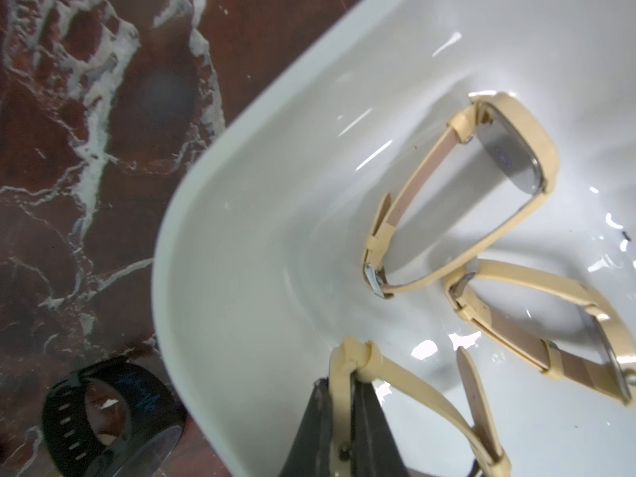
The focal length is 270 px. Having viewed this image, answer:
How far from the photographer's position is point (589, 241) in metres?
0.10

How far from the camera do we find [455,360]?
12.1 centimetres

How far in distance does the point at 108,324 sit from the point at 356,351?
6.37 inches

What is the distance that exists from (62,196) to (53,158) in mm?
20

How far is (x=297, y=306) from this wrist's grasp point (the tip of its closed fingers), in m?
0.05

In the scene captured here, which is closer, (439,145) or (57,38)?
(439,145)

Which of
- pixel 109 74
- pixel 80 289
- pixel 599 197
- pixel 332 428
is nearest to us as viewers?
pixel 332 428

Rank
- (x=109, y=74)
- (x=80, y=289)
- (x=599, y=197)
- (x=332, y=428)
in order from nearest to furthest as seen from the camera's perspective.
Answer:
(x=332, y=428)
(x=599, y=197)
(x=109, y=74)
(x=80, y=289)

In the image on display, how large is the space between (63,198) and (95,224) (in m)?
0.02

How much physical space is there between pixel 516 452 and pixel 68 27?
301 mm

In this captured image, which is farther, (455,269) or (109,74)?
(109,74)

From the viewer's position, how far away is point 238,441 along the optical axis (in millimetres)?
81

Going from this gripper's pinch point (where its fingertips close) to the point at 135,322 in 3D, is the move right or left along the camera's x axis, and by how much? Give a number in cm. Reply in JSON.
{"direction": "left", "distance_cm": 11.4}

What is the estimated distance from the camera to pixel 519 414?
0.12m

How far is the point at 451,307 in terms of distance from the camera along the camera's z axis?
0.12 m

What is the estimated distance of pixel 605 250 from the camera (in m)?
0.10

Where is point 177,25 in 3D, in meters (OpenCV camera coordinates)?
(-0.067, -0.097, 0.136)

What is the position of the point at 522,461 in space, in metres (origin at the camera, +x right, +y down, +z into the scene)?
(0.099, 0.101, 0.120)

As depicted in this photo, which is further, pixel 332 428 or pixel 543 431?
pixel 543 431

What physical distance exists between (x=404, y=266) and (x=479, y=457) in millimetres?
73

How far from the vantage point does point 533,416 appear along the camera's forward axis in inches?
4.57

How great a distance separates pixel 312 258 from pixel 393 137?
0.06 meters

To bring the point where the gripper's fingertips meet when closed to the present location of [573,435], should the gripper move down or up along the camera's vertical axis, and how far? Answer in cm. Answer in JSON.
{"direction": "down", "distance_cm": 3.5}

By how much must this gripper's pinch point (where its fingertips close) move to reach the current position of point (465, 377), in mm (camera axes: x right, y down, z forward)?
(55, 6, 15)

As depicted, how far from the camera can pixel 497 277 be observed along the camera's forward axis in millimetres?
100

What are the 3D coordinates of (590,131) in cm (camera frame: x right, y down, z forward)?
(10.3, -3.8, 9.0)

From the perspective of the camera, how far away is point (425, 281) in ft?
0.35
